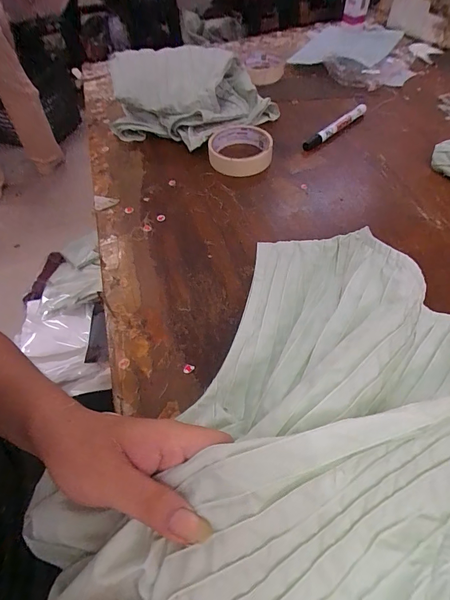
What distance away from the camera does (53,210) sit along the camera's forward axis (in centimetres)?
171.9

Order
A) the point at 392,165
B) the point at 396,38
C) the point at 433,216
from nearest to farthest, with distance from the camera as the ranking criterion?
1. the point at 433,216
2. the point at 392,165
3. the point at 396,38

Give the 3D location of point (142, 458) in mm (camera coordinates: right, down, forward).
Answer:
(-48, 93, 200)

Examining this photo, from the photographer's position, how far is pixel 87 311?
1.17 m

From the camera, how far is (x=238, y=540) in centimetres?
17.2

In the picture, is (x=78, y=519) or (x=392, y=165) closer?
(x=78, y=519)

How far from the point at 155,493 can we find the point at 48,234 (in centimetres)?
174.3

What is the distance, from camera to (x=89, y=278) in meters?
1.21

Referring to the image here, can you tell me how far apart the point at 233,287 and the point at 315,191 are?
19.0 cm

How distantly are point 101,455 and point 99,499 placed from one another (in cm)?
2.2

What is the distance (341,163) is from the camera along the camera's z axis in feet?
1.55

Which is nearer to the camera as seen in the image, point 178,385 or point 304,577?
point 304,577

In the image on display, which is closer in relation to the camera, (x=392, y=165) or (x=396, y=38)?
(x=392, y=165)

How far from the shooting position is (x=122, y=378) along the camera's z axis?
0.31 metres

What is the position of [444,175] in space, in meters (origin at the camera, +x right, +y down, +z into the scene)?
(0.284, -0.161, 0.440)

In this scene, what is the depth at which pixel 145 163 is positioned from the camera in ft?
1.59

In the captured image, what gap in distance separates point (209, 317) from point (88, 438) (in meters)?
0.17

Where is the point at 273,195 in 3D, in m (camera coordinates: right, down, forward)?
(0.065, -0.139, 0.454)

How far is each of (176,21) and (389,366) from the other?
238.4cm

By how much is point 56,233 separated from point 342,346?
171.8cm

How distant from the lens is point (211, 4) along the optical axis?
1.71 metres

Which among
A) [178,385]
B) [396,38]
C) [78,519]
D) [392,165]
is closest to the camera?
[78,519]

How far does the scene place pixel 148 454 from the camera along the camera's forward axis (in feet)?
0.66
